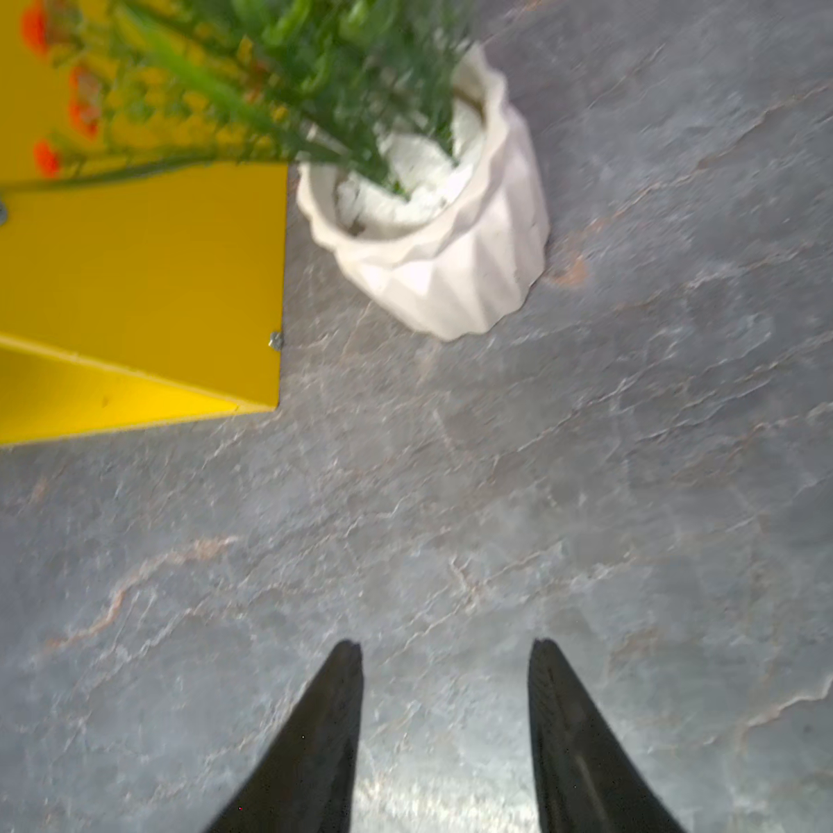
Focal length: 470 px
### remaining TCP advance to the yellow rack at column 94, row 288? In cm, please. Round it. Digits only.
11

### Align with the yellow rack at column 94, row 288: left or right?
left

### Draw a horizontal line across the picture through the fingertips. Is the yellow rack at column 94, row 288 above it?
yes

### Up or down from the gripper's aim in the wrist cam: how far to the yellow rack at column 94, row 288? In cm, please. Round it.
up: 5

